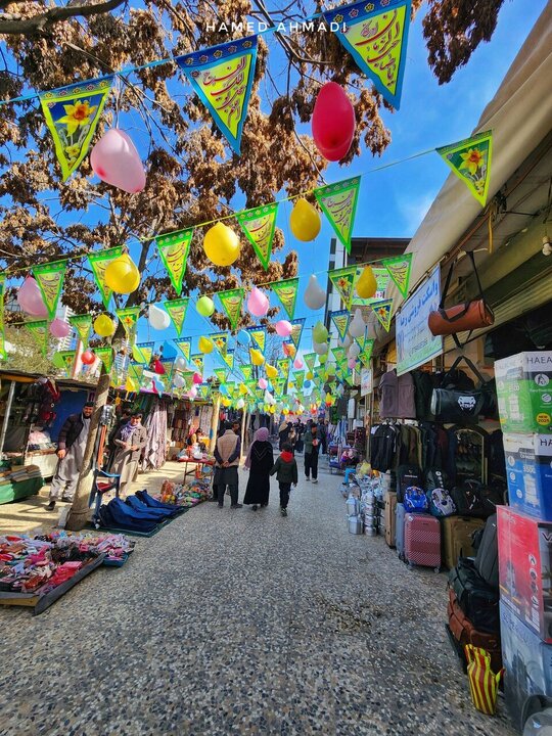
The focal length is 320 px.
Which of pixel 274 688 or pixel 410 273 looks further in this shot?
pixel 410 273

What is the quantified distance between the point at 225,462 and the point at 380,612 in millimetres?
4554

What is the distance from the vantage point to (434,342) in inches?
143

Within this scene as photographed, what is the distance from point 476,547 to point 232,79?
176 inches

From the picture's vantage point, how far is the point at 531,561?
1.89m

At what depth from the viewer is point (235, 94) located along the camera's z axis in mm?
2422

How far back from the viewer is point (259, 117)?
4594 millimetres

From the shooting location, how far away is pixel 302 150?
4734 mm

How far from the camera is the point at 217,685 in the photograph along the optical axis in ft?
7.23

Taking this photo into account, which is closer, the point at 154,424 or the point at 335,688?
the point at 335,688

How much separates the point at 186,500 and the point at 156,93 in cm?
716

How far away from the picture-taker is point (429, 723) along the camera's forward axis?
1980mm

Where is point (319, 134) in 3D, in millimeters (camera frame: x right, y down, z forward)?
(343, -1843, 2562)

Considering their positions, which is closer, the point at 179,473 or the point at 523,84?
the point at 523,84

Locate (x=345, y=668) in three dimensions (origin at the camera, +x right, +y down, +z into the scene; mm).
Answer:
(516, 2242, 2428)

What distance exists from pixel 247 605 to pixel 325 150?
13.7 ft

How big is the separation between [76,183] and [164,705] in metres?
6.82

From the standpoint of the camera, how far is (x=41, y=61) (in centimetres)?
316

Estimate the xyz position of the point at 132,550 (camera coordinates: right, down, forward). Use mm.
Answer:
(-1924, 2445, 4352)

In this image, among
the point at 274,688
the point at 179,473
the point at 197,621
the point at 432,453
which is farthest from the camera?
the point at 179,473

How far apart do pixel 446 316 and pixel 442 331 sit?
0.16 metres

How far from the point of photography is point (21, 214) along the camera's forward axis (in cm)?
619

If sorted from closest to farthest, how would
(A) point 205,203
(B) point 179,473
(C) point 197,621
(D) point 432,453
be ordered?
(C) point 197,621
(D) point 432,453
(A) point 205,203
(B) point 179,473
